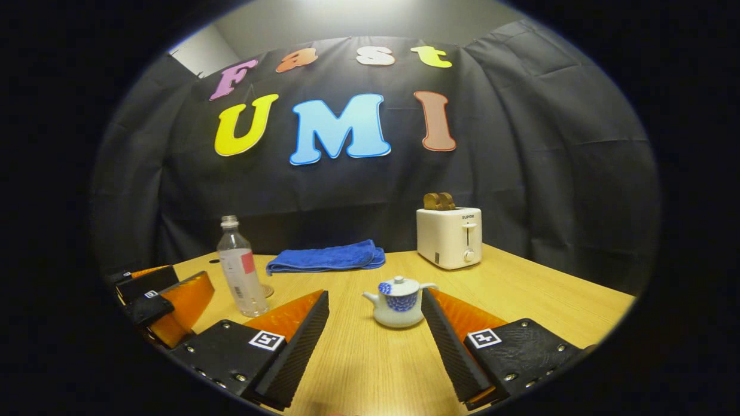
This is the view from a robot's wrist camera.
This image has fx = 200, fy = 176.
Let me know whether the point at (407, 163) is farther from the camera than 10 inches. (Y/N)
Y
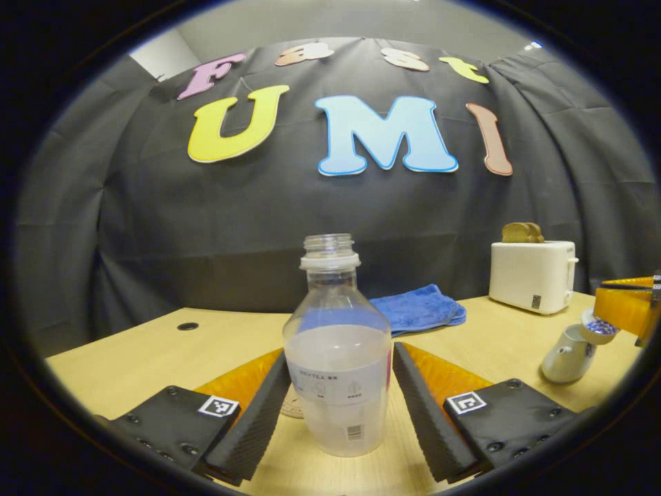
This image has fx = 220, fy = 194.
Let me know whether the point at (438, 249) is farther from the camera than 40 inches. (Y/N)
N
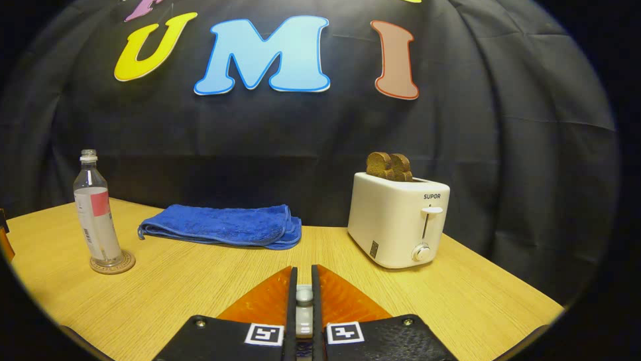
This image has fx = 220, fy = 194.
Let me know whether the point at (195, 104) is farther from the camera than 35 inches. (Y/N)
N
